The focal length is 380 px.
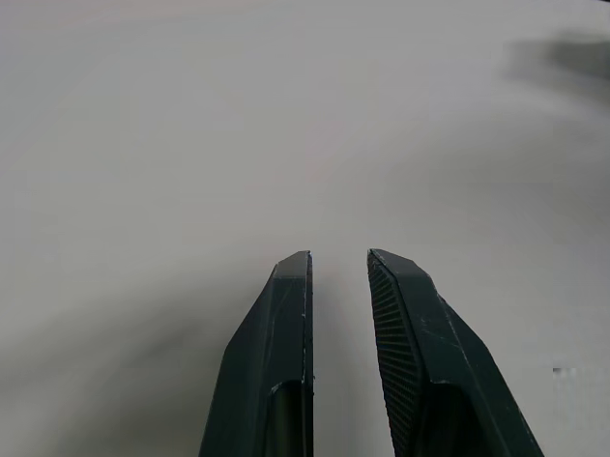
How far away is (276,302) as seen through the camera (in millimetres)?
72

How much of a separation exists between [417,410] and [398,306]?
18mm

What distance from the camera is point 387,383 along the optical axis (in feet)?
0.243

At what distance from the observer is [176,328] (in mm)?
111

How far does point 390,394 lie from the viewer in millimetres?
73

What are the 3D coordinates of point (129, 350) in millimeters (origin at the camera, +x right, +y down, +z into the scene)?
(-51, 35, 109)

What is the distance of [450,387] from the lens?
0.058 m

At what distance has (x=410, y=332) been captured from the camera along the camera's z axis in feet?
0.214

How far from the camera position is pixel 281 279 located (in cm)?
7.8

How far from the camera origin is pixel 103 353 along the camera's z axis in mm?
109

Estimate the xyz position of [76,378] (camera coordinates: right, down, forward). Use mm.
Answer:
(-63, 41, 104)

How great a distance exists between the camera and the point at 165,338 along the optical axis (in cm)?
10.9

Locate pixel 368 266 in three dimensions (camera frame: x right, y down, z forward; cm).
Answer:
(1.5, 0.9, 8.9)

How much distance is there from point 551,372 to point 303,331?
0.082 metres
